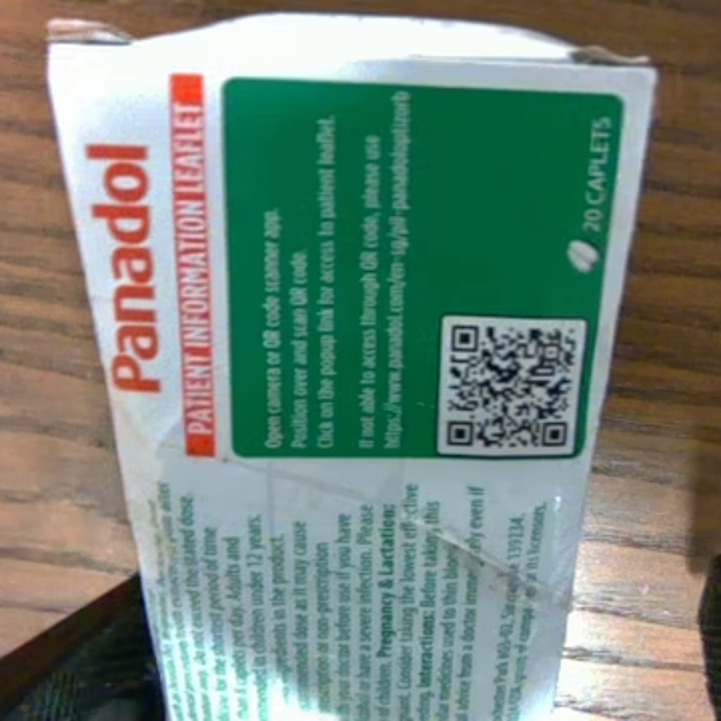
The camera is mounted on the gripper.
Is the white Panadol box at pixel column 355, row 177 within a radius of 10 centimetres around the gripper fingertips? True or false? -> True.
